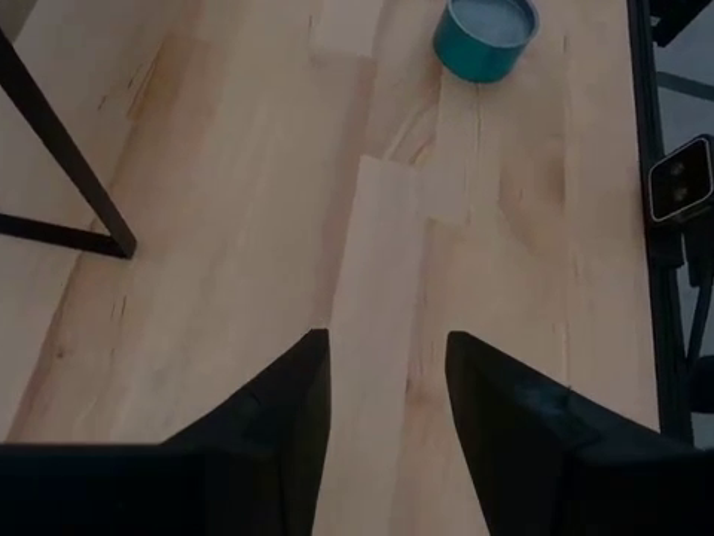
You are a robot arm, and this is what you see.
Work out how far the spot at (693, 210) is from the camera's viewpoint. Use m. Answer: Roughly 0.285 metres.
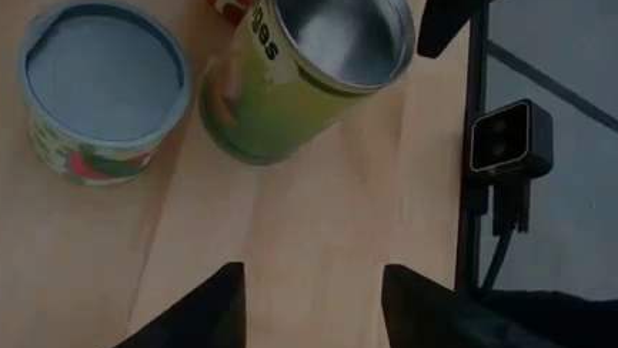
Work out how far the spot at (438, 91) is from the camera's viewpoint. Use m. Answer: Roughly 0.355 metres.
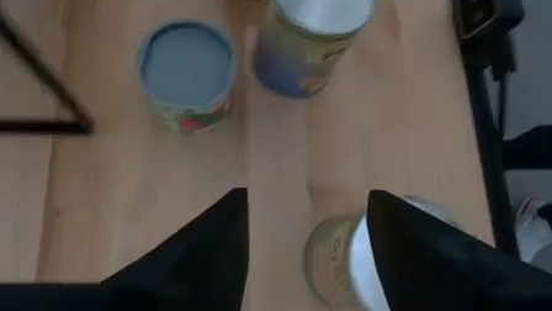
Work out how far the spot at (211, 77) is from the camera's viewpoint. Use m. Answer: Roughly 0.260 metres.
